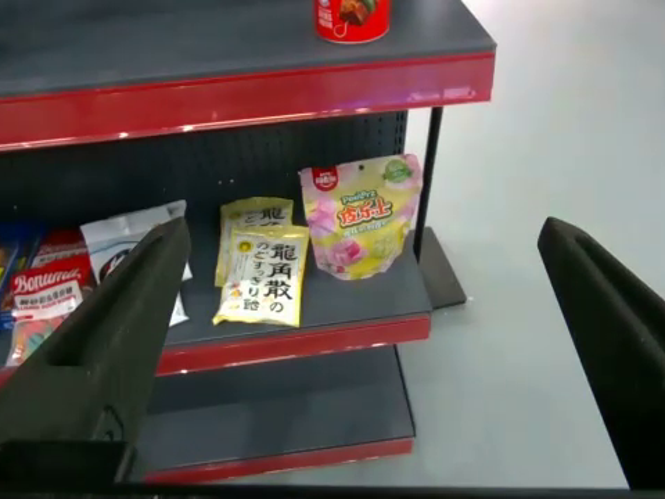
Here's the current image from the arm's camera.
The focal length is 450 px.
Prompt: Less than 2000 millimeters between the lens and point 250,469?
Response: Yes

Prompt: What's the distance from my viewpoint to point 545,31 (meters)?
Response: 2.213

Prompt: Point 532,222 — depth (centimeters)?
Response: 149.9

